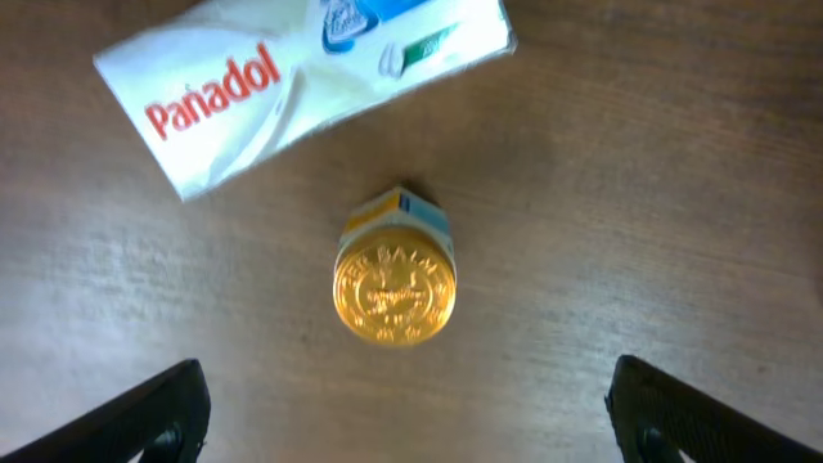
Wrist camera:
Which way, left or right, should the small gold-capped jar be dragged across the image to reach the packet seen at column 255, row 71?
left
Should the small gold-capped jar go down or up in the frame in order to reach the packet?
up
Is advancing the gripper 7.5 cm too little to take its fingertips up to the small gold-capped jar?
No.
